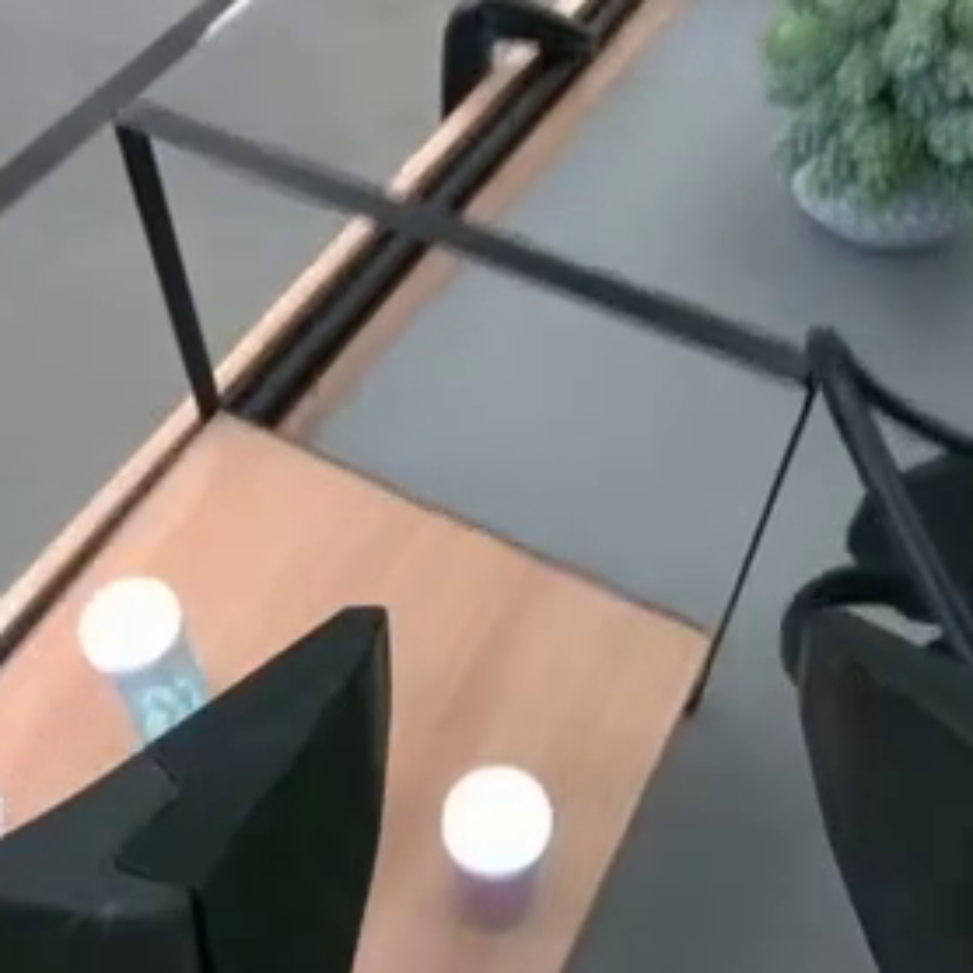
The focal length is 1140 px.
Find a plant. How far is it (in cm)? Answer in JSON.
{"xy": [943, 43], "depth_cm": 44.0}
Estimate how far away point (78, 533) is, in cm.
41.4
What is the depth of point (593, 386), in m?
0.486
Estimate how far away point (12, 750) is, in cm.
34.1
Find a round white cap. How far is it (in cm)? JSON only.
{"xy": [131, 617], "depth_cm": 30.0}
